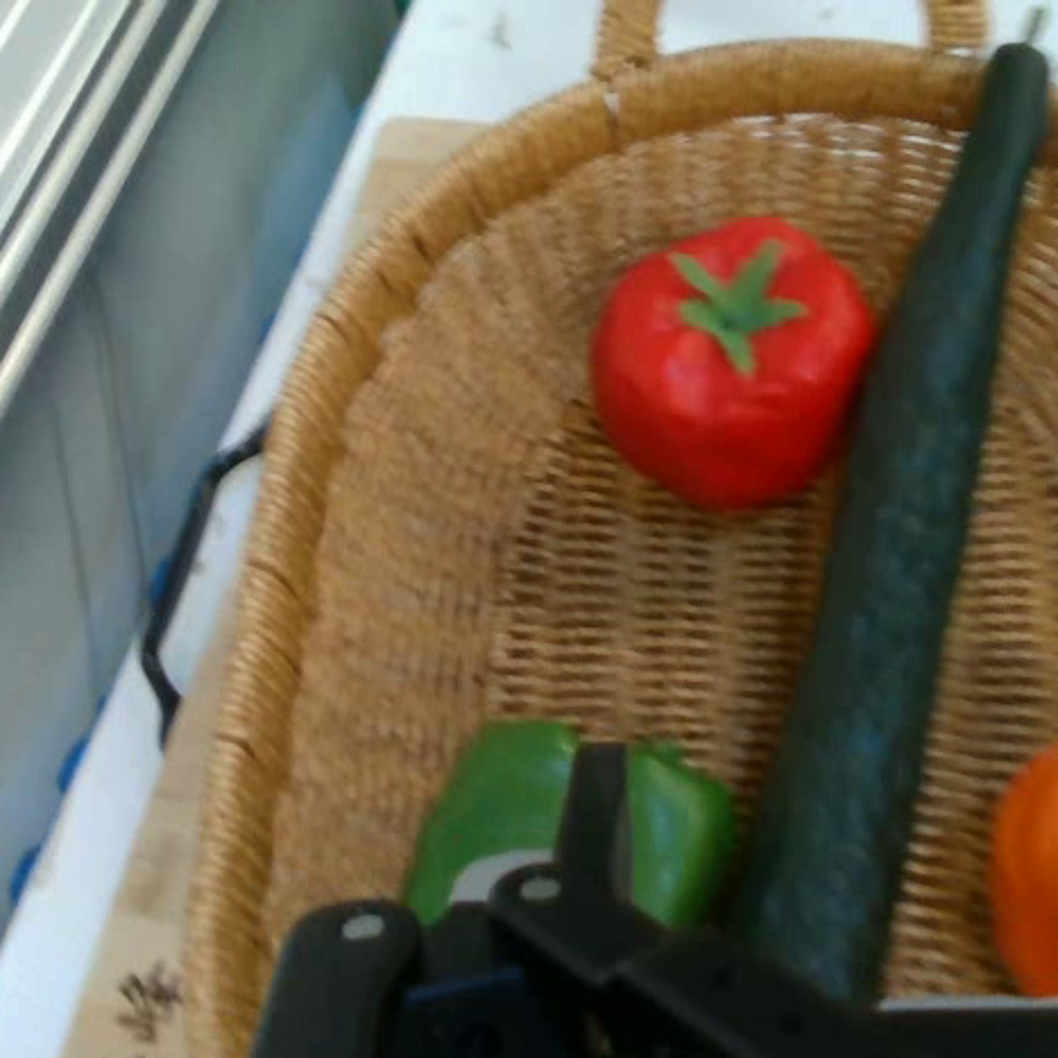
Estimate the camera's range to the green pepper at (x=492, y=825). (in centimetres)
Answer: 29.9 cm
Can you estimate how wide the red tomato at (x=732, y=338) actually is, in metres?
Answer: 0.069 m
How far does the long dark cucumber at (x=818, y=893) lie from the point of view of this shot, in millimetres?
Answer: 311 mm
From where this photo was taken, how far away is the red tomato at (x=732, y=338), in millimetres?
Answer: 351 mm
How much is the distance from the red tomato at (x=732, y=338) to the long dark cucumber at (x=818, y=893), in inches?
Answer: 5.5 in
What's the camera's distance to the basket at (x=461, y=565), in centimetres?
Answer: 39.0 cm
